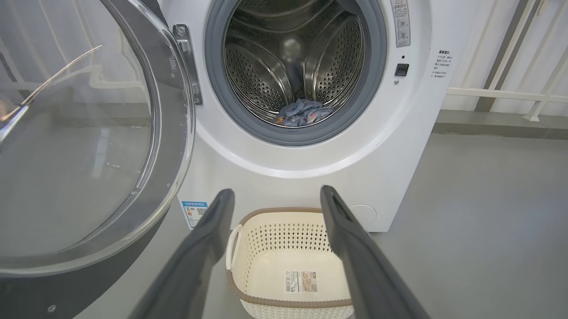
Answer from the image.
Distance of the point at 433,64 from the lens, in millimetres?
359 millimetres

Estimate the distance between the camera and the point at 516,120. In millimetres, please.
1134 millimetres

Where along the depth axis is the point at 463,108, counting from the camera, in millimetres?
1308 millimetres

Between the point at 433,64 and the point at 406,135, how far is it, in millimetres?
139 millimetres

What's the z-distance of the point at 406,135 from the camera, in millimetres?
433 millimetres

